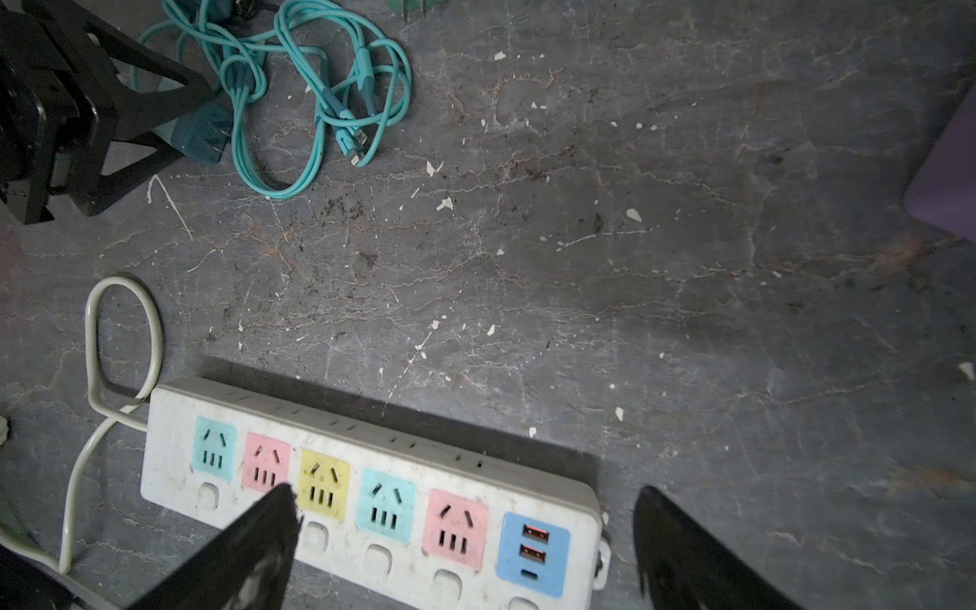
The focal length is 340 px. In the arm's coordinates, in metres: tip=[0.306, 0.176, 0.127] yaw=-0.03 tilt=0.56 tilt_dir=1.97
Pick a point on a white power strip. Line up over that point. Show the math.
White power strip: at (442, 526)
Going straight down, the gripper lands at: (513, 400)
Error right in the picture ≈ -0.036 m
Error up in the picture ≈ -0.060 m
Picture right, in the arm's axes = (cos(yaw), sin(yaw)) = (cos(-0.03), sin(-0.03)) = (1.000, -0.030)
Picture up, in the arm's axes = (-sin(yaw), cos(yaw)) = (0.030, 1.000)
Move = error right × picture right + error up × picture up = -0.036 × (1.000, -0.030) + (-0.060) × (0.030, 1.000) = (-0.038, -0.059) m
Goal = tip + move = (0.306, 0.176) + (-0.038, -0.059) = (0.268, 0.117) m
Distance to move = √((-0.038)² + (-0.059)²) = 0.070 m
Lined up already (within 0.02 m)? 0.070 ≥ 0.02, so no
